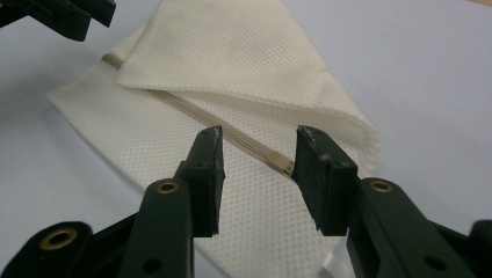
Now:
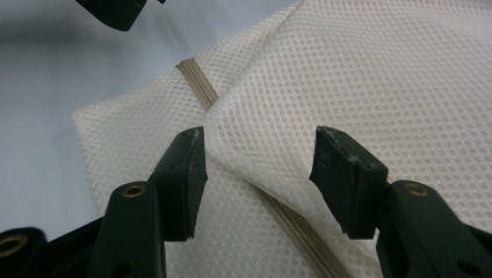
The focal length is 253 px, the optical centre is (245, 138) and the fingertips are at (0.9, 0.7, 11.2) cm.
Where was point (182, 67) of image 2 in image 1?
[106, 58]
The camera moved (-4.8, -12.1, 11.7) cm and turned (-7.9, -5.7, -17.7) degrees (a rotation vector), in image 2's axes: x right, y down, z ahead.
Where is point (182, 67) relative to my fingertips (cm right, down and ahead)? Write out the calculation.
Match in image 1: (106, 58)
Lens distortion: small
Corrected for the turn = (106, 58) rotated by (7.9, 5.7, 17.7) degrees = (165, -14)
Parallax in y = -14 - 67 = -81 px
Pixels from centre = -14 - 138 = -152 px
Depth = (focal length * move down - pixels from centre * move ahead) / parallax = (253 * (-12.1) - (-152) * 11.7) / (-81) = (-3061.3 - (-1778.4)) / (-81) = -1282.9 / (-81) = 15.8 cm
Right of the camera = (x - centre x) * depth / focal length = (182 - 245) * 15.8 / 253 = -3.9 cm
Down from the camera = (y - centre y) * depth / focal length = (67 - 138) * 15.8 / 253 = -4.4 cm
Offset = (right, down, depth) - fingertips = (-3.9, -4.4, 15.8) - (0.9, 0.7, 11.2) = (-4.8, -5.1, 4.6) cm
Between the fingers? no
